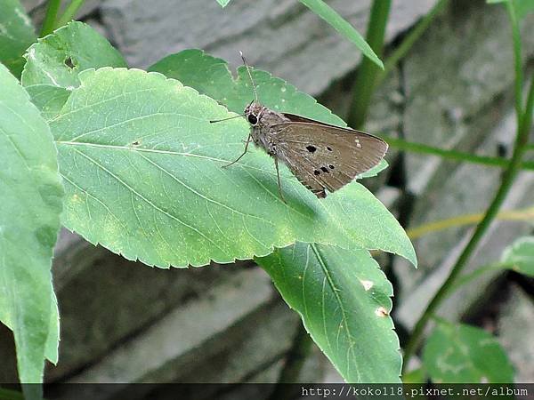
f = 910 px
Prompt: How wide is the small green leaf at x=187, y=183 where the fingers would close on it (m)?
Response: 0.025 metres

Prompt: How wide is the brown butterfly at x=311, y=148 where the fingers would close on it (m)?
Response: 0.012 metres

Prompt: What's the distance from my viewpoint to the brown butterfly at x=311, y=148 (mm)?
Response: 136 millimetres

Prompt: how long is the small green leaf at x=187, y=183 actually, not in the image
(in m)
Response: 0.049 metres

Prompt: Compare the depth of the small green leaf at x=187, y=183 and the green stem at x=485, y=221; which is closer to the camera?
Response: the small green leaf

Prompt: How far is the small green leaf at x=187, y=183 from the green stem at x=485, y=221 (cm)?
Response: 7.9 centimetres

